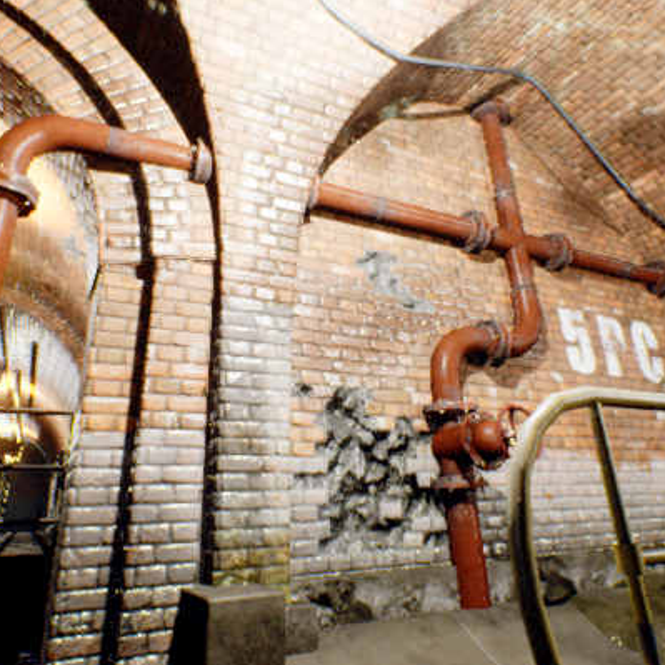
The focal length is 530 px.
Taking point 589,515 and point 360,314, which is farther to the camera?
point 589,515

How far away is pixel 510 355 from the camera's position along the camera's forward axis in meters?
4.36

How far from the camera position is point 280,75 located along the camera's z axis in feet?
11.3

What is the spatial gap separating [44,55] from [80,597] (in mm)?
3247

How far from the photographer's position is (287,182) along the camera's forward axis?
3571 mm

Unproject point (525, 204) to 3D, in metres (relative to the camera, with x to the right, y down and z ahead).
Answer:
(1.94, -1.31, 5.29)

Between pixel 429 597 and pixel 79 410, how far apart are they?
7.84ft

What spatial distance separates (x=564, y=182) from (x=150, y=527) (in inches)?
206

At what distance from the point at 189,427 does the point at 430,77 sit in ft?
11.9

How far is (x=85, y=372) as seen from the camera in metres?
3.18

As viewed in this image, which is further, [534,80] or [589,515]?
[534,80]

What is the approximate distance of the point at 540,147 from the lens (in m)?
5.73

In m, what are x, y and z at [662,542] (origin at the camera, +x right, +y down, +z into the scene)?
(2.76, 1.72, 4.73)

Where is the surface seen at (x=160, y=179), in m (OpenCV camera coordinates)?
(-1.11, -1.00, 3.34)

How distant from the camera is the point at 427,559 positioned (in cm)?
363

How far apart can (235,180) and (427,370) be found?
6.47 ft

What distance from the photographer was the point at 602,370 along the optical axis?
505 centimetres

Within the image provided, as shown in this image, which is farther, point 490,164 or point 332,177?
point 490,164

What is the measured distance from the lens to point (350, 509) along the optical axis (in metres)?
3.47

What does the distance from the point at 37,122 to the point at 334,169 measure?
2.14 m

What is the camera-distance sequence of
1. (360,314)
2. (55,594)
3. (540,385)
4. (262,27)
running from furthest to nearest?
1. (540,385)
2. (360,314)
3. (262,27)
4. (55,594)

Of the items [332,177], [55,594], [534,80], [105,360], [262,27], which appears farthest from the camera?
[534,80]

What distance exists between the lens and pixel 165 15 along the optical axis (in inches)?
126
